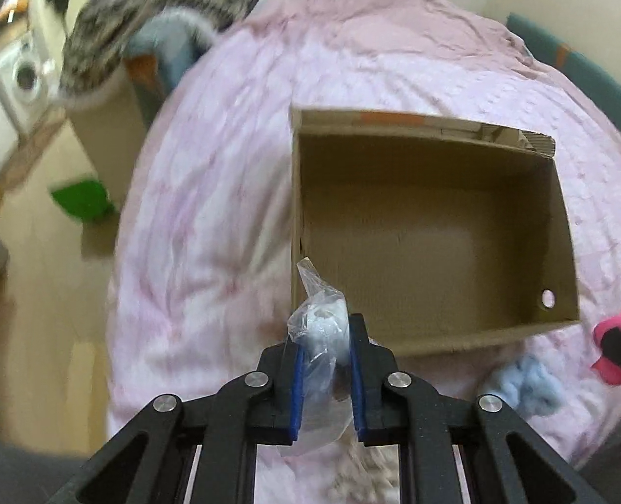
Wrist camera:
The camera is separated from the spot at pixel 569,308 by 22.3 centimeters.
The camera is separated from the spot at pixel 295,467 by 22.8 centimeters.
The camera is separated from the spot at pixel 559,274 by 24.2 centimeters.
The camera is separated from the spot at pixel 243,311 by 30.7 centimeters.
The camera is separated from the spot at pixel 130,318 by 30.2 centimeters.
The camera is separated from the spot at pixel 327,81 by 60.4 centimeters.
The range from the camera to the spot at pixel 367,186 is 34.9 centimeters.
